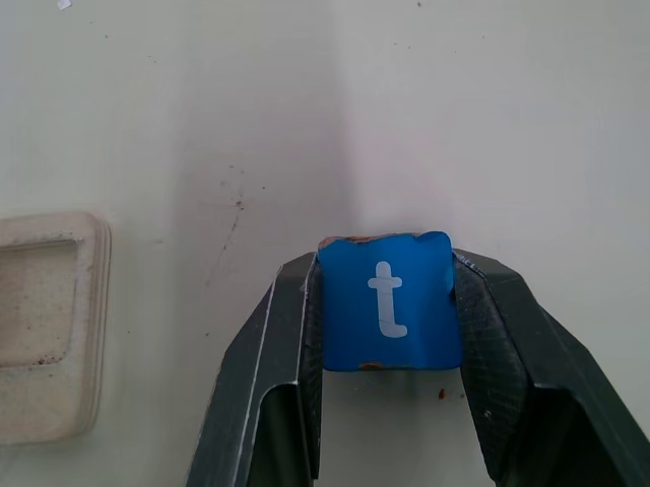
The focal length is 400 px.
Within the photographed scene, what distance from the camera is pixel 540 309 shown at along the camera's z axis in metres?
0.068

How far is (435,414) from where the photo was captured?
0.091 m

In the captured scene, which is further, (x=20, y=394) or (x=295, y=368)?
(x=20, y=394)

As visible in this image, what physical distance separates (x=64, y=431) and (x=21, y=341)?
0.088 feet

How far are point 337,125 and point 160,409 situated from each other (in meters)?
0.094

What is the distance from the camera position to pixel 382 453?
0.089 meters

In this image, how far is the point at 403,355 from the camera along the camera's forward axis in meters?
0.090

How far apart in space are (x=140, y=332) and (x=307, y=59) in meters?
0.099

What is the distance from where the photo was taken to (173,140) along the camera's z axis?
0.416 feet

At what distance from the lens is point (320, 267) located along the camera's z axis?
10.0 cm

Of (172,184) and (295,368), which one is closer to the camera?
(295,368)

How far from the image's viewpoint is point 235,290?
110mm

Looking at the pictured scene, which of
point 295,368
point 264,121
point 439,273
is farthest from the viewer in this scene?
point 264,121

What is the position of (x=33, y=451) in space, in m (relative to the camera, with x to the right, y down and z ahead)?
(-0.072, 0.053, 0.100)

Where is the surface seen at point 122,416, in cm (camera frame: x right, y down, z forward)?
(-5.1, 4.5, 10.2)

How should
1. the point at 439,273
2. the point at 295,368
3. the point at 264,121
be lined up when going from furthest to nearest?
the point at 264,121 > the point at 439,273 > the point at 295,368

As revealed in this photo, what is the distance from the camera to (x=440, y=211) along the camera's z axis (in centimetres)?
11.0

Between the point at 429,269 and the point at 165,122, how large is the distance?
0.095 metres

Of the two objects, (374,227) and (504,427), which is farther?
(374,227)

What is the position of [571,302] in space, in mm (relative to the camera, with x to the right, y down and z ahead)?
(62, 15, 98)

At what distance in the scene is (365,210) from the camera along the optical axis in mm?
113

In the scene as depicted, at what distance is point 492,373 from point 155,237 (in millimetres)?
95

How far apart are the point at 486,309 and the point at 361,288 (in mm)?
31
